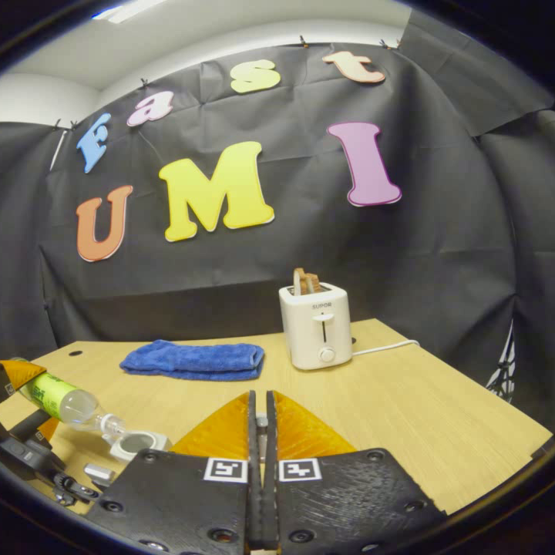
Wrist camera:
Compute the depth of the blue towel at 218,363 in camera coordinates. roughly 0.456 meters
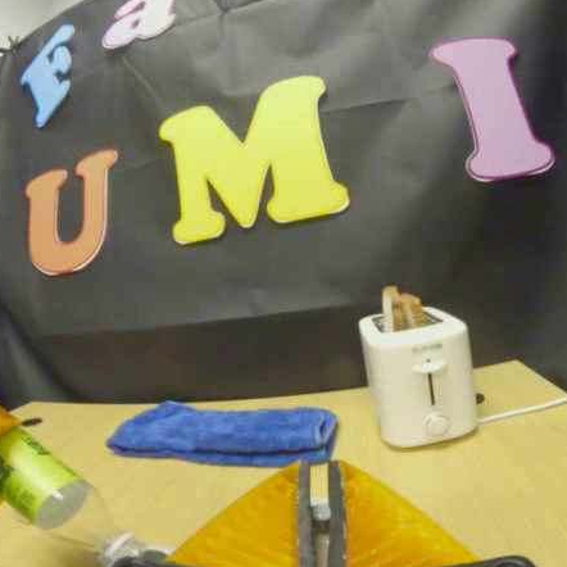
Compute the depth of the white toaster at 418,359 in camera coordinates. roughly 0.446 meters
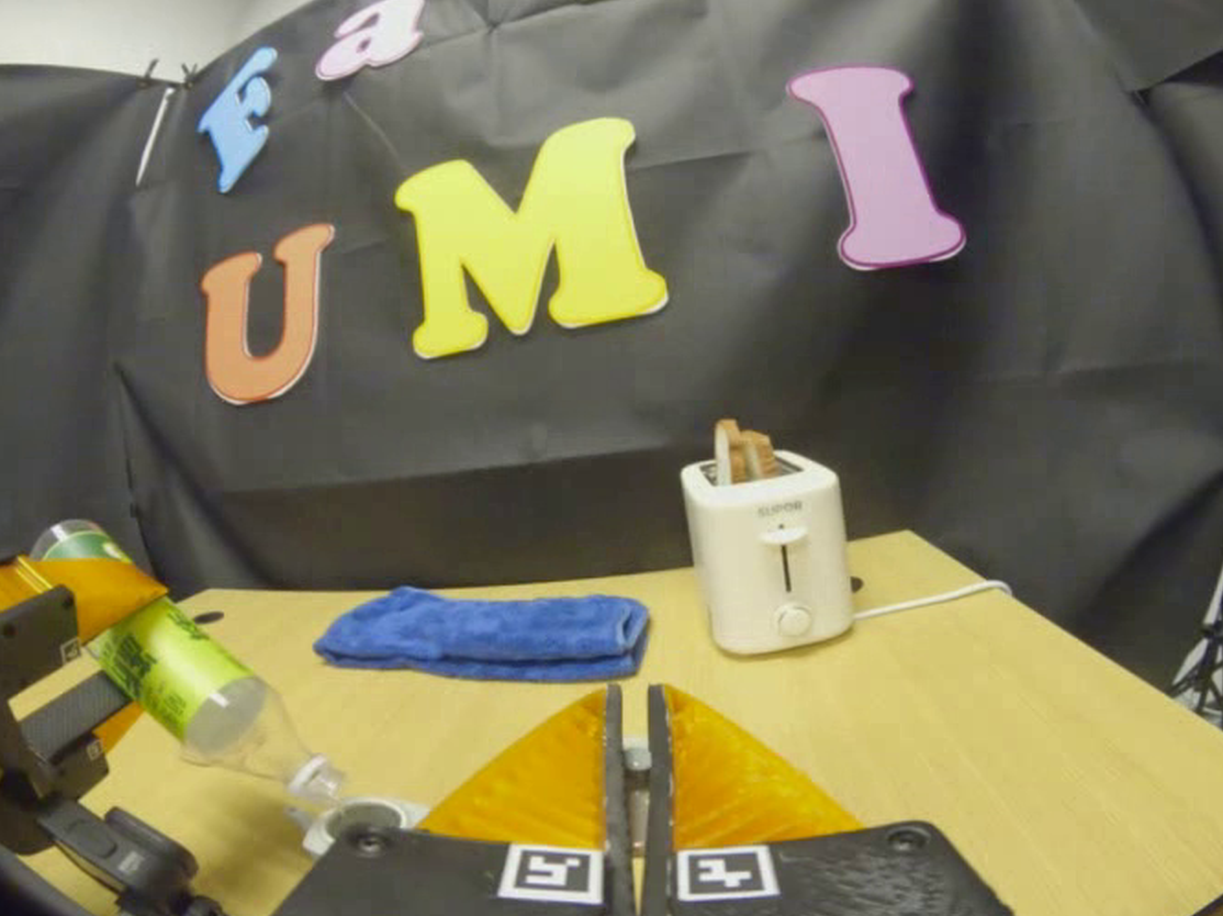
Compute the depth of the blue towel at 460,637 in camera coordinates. roughly 0.495 meters
